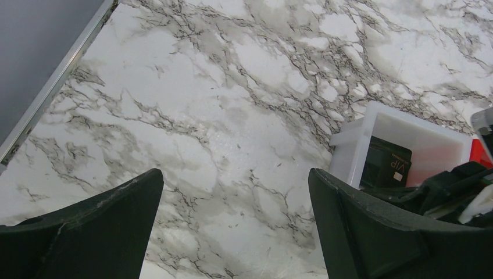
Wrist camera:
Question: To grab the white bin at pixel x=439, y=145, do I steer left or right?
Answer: Right.

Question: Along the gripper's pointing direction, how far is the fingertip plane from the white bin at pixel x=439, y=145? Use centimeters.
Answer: 9.6 cm.

